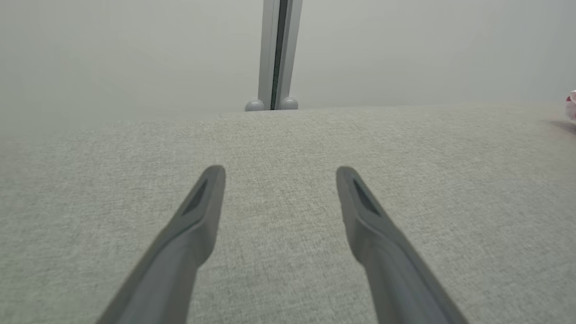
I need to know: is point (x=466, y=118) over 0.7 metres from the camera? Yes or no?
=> no
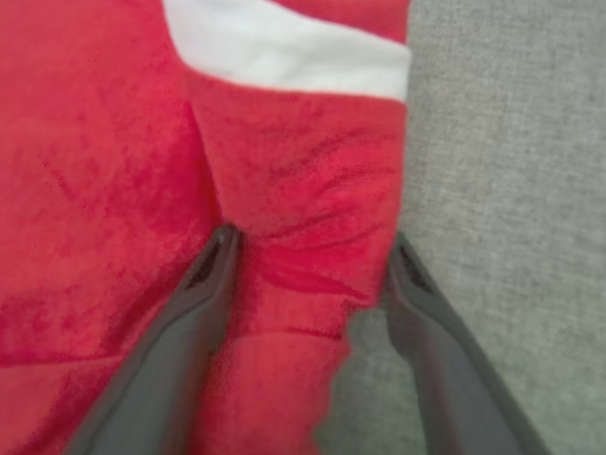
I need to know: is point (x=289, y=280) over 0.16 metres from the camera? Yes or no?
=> no
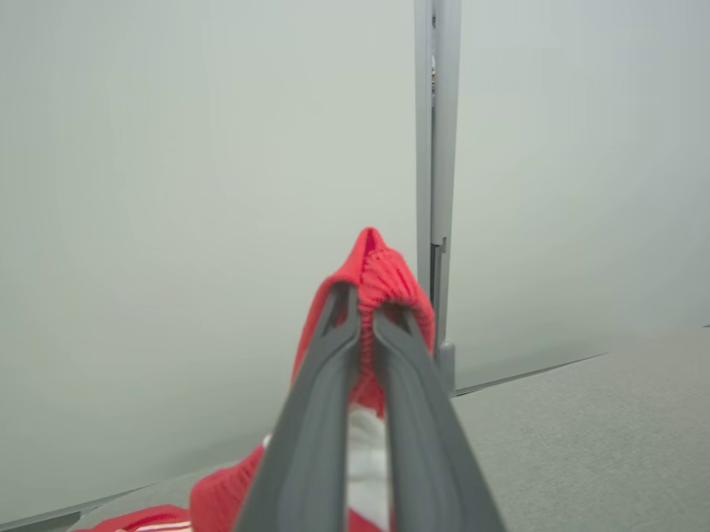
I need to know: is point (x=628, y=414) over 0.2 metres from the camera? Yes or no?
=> yes
